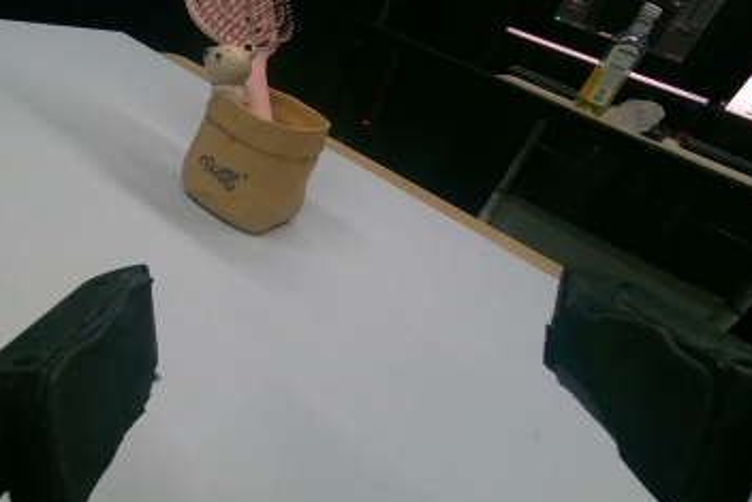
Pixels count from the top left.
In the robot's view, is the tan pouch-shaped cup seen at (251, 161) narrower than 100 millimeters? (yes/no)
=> yes
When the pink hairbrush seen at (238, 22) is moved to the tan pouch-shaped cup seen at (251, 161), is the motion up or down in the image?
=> down
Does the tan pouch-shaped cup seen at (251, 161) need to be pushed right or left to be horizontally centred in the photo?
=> right
